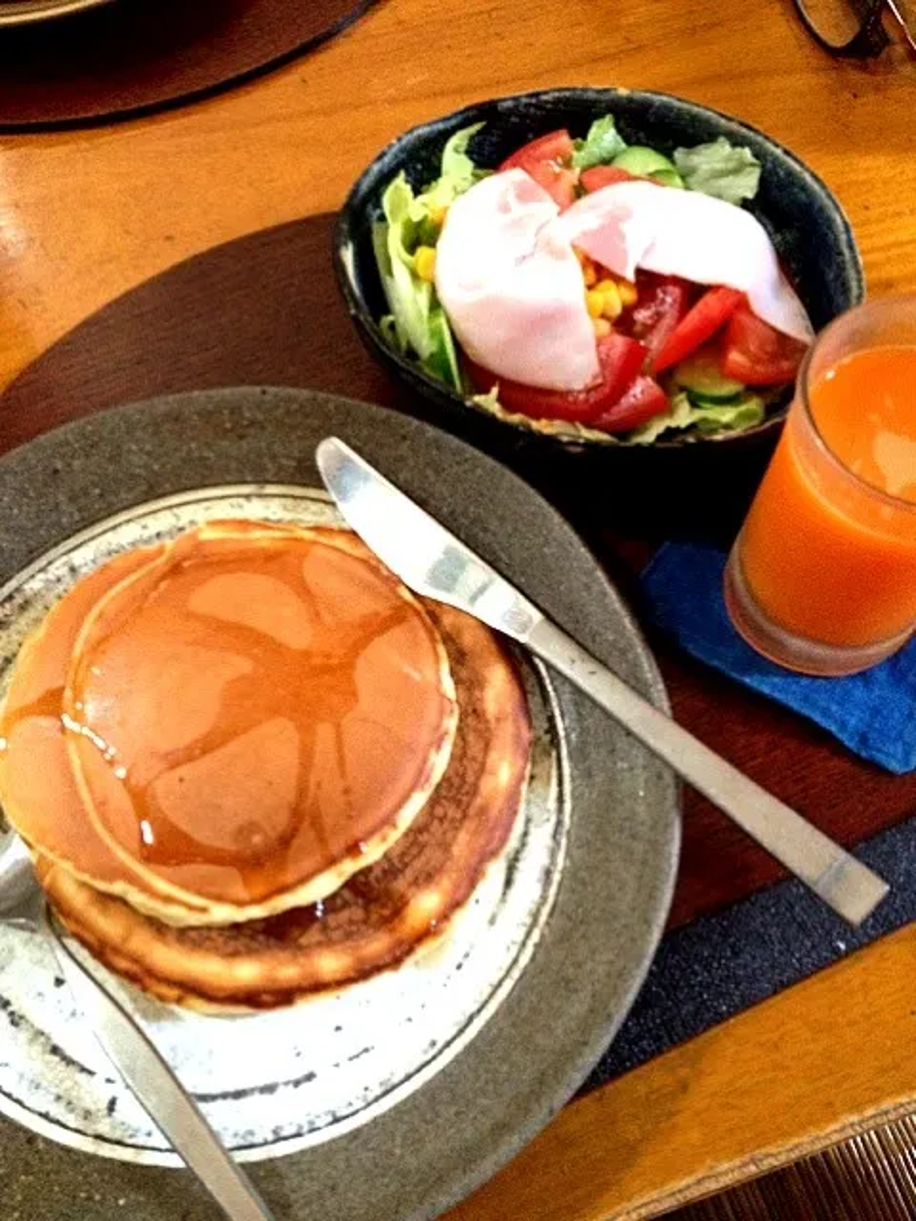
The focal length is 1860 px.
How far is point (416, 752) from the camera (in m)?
0.49
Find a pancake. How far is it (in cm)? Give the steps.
Position in the image: (367, 897)
Opposite edges: (149, 993), (527, 748)
Size in pixels = √((527 − 149)² + (993 − 748)²) = 450 px
Real size ≈ 11.9 cm
Depth = focal length × real size / size in pixels = 1860 × 11.9 / 450 = 49.2 cm
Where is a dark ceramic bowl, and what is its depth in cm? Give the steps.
Position in the image: (640, 123)
Opposite edges: (334, 264), (846, 222)
Size in pixels = √((846 − 334)² + (264 − 222)²) = 514 px
Real size ≈ 16.6 cm
Depth = focal length × real size / size in pixels = 1860 × 16.6 / 514 = 60.1 cm
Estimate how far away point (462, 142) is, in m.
0.62
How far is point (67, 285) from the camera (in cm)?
62.9
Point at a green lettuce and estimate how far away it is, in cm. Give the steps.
Position in the image: (399, 260)
Opposite edges: (420, 363), (457, 132)
Size in pixels = √((457 − 420)² + (363 − 132)²) = 234 px
Real size ≈ 7.5 cm
Depth = focal length × real size / size in pixels = 1860 × 7.5 / 234 = 59.6 cm
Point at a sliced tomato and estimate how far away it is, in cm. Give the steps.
Position in the image: (577, 401)
Opposite edges: (481, 392), (642, 367)
Size in pixels = √((642 − 481)² + (392 − 367)²) = 163 px
Real size ≈ 5.0 cm
Depth = focal length × real size / size in pixels = 1860 × 5.0 / 163 = 57.1 cm
